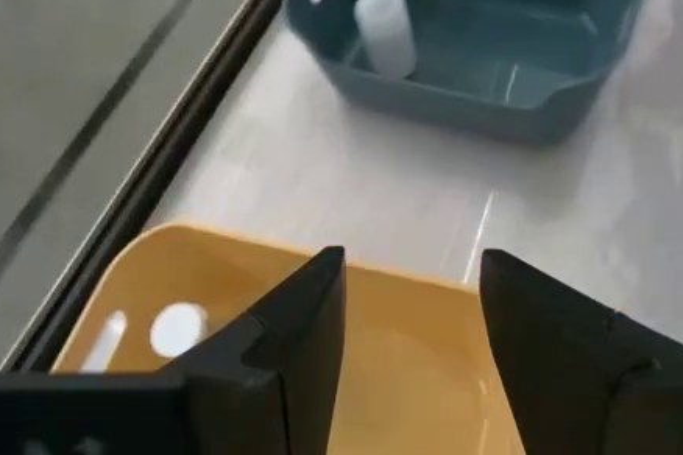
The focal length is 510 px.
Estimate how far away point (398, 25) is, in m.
0.334
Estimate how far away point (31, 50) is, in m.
1.980
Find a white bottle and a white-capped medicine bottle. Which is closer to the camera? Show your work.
White bottle: at (384, 30), depth ≈ 33.5 cm
White-capped medicine bottle: at (178, 328), depth ≈ 24.5 cm
Depths: 24.5 < 33.5
Closer: white-capped medicine bottle
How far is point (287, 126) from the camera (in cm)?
37.7
